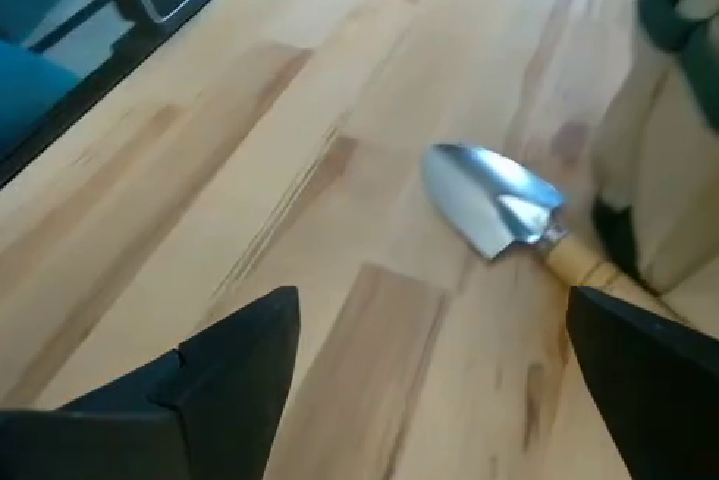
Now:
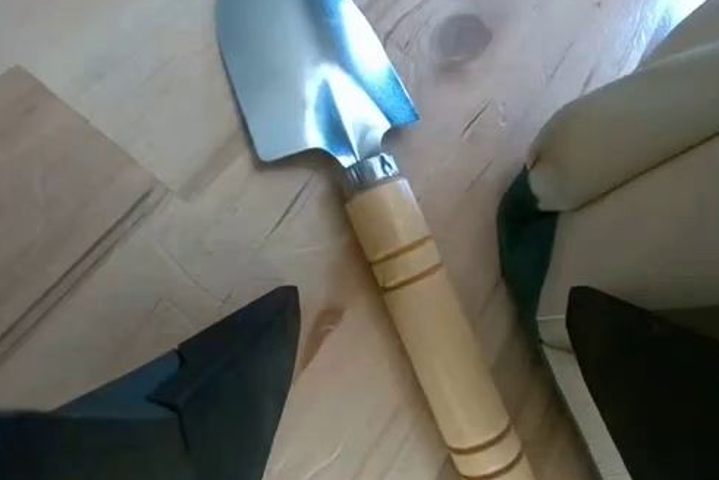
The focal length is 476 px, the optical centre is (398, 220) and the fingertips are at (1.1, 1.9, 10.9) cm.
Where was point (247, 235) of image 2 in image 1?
[499, 302]
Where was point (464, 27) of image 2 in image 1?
[568, 131]
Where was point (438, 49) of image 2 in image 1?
[558, 153]
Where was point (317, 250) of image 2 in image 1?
[540, 295]
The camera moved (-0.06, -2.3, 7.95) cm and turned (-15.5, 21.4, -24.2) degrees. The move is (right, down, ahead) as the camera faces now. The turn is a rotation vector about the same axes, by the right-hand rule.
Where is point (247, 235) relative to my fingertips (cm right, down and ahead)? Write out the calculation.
Match in image 1: (499, 302)
Lens distortion: small
Without the rotation = (499, 302) rotated by (15.5, -21.4, 24.2) degrees = (308, 171)
Disparity in y = 171 - 235 = -64 px
Pixels from centre = 171 - 220 = -49 px
Depth = (focal length × move down - pixels from centre × move ahead) / disparity = (476 × (-2.3) - (-49) × 7.95) / (-64) = (-1094.8 - (-389.55)) / (-64) = -705.25 / (-64) = 11.0 cm
Right of the camera = (x - centre x) × depth / focal length = (247 - 398) × 11.0 / 476 = -3.5 cm
Down from the camera = (y - centre y) × depth / focal length = (235 - 220) × 11.0 / 476 = 0.3 cm
From the fingertips = (right, down, depth) - fingertips = (-3.5, 0.3, 11.0) - (1.1, 1.9, 10.9) = (-4.6, -1.6, 0.1) cm
Would closing now pinch that exact spot? maybe
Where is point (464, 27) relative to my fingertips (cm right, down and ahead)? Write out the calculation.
Match in image 1: (568, 131)
Lens distortion: small, but the parallax is too slight for a reliable depth
Estimated depth ≈ 16.1 cm
Right of the camera = (x - centre x) × depth / focal length = (464 - 398) × 16.1 / 476 = 2.2 cm
Down from the camera = (y - centre y) × depth / focal length = (27 - 220) × 16.1 / 476 = -6.5 cm
From the fingertips = (right, down, depth) - fingertips = (2.2, -6.5, 16.1) - (1.1, 1.9, 10.9) = (1.1, -8.4, 5.2) cm
Would closing now pinch that exact spot? no
